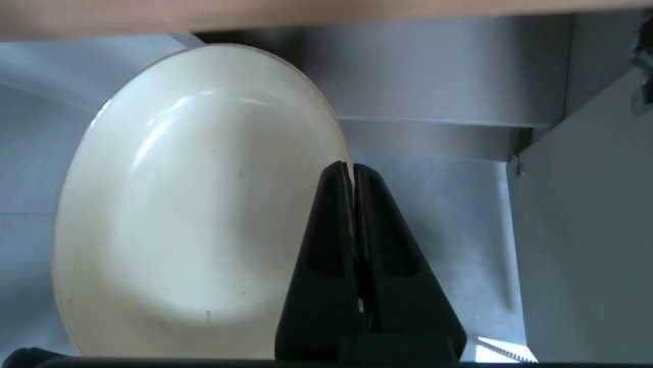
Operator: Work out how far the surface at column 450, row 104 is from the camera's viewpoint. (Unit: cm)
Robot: 51.4 cm
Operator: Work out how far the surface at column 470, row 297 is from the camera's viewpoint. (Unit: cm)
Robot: 86.5 cm
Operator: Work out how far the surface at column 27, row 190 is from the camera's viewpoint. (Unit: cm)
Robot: 53.2 cm
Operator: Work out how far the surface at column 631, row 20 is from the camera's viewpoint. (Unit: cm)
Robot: 31.4 cm
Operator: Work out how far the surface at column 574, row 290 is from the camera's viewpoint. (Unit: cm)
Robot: 39.9 cm
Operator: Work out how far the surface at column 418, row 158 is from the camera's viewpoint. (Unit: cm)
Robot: 91.9 cm
